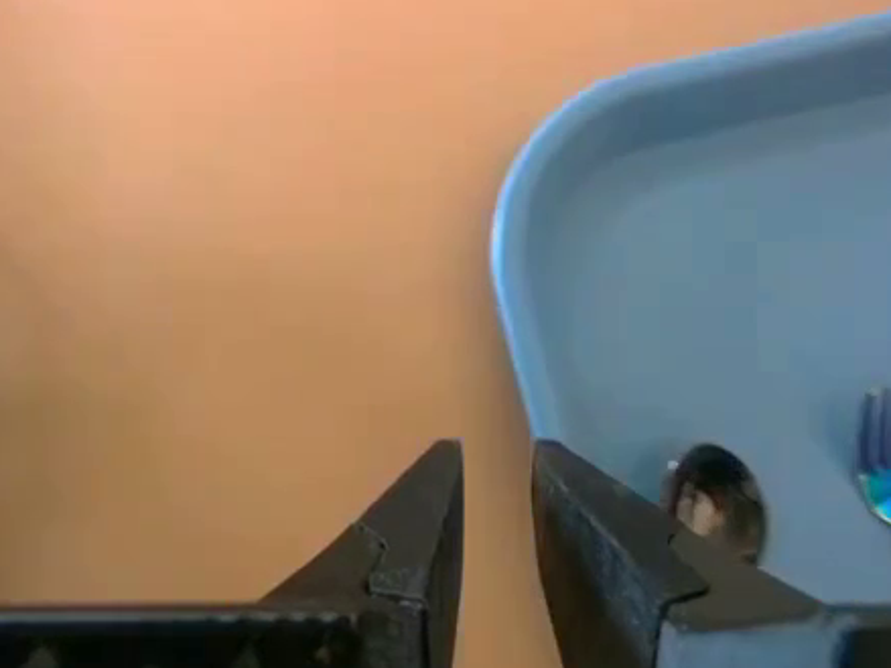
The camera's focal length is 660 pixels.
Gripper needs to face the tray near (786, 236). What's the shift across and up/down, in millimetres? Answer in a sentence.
The horizontal and vertical correction to target the tray is 116 mm to the right and 14 mm up.
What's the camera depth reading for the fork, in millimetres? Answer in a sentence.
The picture puts the fork at a depth of 229 mm.
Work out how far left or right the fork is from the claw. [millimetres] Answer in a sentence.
In the left-right direction, the fork is displaced from the claw by 148 mm to the right.
